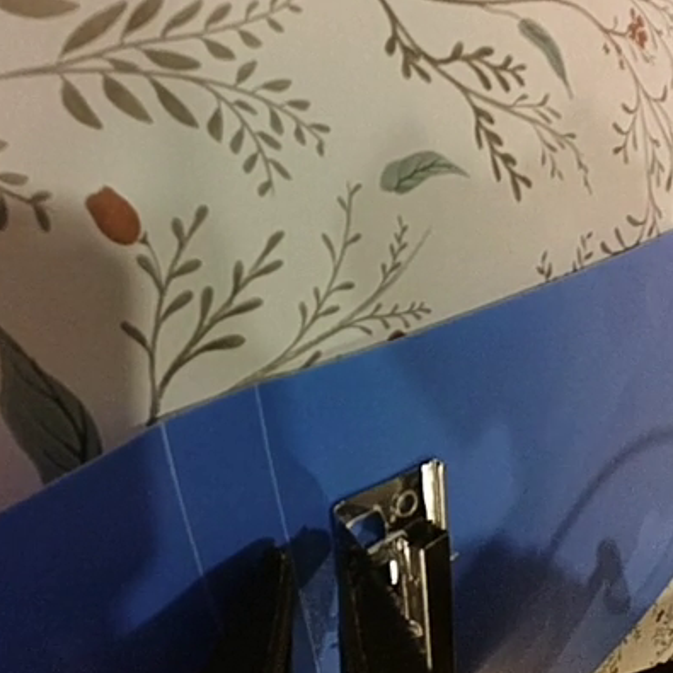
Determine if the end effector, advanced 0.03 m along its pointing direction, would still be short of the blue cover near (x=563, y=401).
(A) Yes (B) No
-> A
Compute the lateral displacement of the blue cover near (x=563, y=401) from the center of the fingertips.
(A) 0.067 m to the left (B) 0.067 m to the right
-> B
